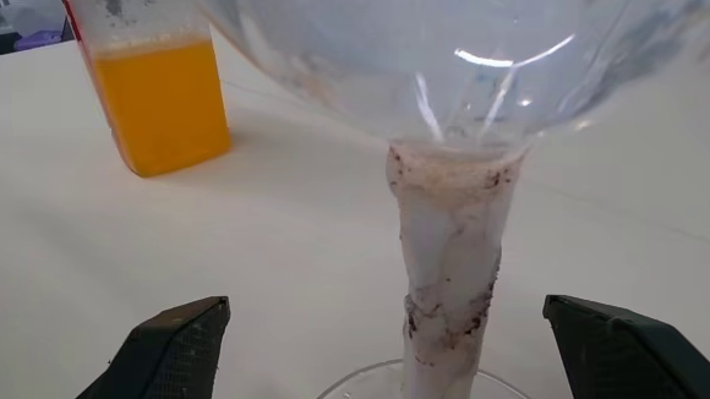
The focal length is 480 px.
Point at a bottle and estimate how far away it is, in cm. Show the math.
Position in the image: (145, 39)
Endpoints: (92, 80), (209, 37)
Size in pixels = √((209 − 92)² + (80 − 37)²) = 125 px
Real size ≈ 6.3 cm
Distance = focal length × real size ÷ size in pixels = 480 × 6.3 ÷ 125 = 24.2 cm
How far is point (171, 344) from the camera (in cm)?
7.1
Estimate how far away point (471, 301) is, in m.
0.074
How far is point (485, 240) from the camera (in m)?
0.069
